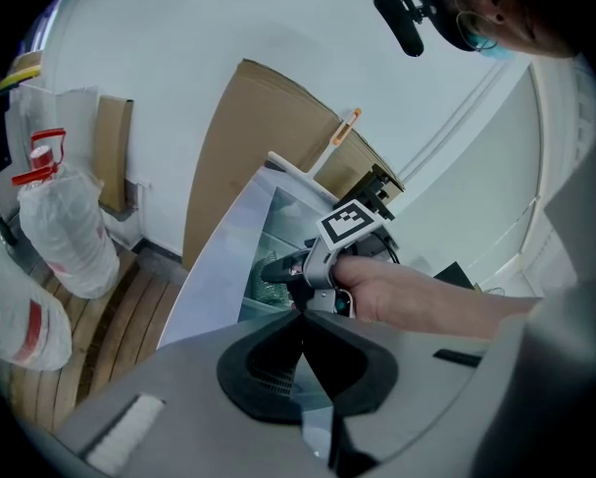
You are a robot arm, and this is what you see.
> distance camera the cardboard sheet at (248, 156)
39.0cm, roughly.
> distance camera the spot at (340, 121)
32.6cm, roughly.
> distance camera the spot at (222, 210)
51.1cm, roughly.
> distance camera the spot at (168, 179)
42.8cm, roughly.
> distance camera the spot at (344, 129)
32.9cm, roughly.
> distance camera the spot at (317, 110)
31.0cm, roughly.
